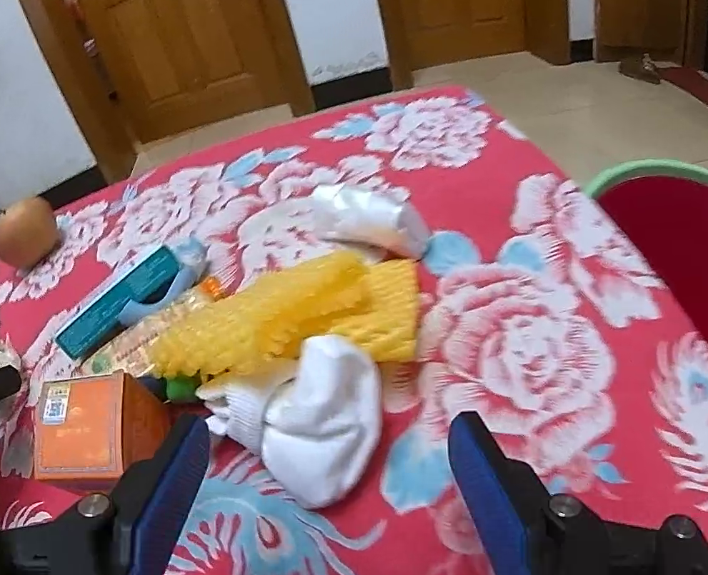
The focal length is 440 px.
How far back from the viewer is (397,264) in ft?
0.721

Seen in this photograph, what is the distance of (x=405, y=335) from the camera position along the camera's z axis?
0.165m

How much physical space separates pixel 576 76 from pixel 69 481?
225.6cm

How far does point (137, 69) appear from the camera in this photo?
5.543 feet

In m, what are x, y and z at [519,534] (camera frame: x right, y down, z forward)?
(0.032, 0.046, 0.069)

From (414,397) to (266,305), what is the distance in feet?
0.249

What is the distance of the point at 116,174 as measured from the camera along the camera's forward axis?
1721 mm

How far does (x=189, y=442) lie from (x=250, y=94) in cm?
202.4

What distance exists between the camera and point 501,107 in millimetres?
1550

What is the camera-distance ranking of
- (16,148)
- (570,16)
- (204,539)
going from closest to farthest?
(204,539) < (16,148) < (570,16)

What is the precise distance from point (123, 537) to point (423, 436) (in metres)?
0.131

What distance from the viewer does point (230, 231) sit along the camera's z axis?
0.300m

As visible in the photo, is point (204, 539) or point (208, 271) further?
point (208, 271)

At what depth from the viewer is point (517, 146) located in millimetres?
316

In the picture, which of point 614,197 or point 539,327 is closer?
point 539,327

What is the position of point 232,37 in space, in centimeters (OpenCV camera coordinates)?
(-51.3, -110.5, 164.9)

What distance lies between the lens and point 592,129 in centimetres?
135.6

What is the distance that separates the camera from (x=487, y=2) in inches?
70.73

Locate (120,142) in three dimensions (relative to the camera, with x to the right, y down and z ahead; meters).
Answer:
(-1.059, -0.681, 1.734)

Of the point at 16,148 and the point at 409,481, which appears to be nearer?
the point at 409,481

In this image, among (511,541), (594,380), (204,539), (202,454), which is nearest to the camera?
(511,541)

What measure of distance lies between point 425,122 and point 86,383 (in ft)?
1.094

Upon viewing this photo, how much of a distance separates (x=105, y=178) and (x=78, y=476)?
195.9 centimetres
